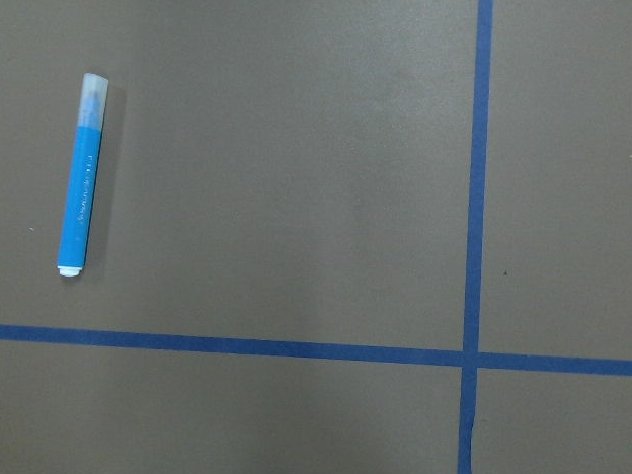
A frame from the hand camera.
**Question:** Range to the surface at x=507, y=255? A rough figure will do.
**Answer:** Roughly 31 cm.

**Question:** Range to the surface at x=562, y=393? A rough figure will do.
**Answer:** Roughly 30 cm.

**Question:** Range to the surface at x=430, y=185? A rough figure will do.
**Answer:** Roughly 31 cm.

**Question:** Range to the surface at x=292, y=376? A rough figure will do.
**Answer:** Roughly 31 cm.

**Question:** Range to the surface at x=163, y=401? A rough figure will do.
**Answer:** Roughly 31 cm.

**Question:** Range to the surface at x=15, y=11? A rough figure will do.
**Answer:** Roughly 33 cm.

